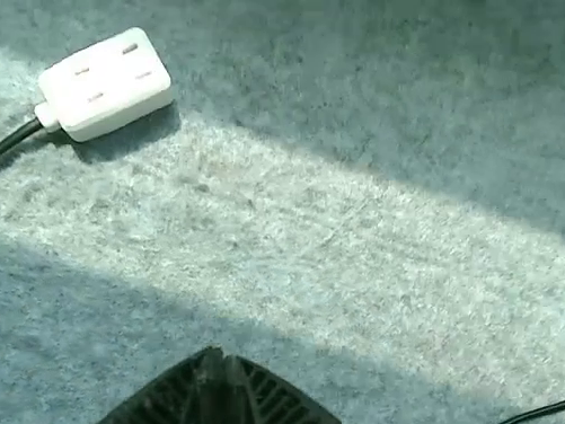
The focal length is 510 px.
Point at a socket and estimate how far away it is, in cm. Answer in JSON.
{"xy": [106, 80], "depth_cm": 20.9}
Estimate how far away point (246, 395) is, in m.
0.107
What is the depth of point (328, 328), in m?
0.236
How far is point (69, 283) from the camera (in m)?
0.221
